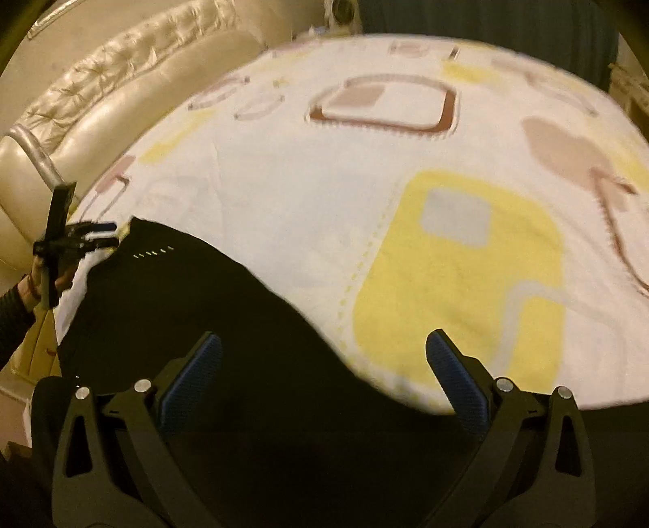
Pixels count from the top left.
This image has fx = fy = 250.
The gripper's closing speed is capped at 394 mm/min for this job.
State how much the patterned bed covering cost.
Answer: The photo can't tell.
What is the distance between the camera and the spot at (267, 307), in metres? Answer in a sentence.
Answer: That's 0.183 m.
Please report the distance between the lens and the spot at (226, 89). Use metres. Tell me briefly.
Answer: 0.683 m.
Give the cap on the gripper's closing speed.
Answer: 394 mm/min
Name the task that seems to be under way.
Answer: Handling or folding a black garment
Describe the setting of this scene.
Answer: It is a bedroom, with a bed that has a patterned cover and a tufted, cream-colored headboard.
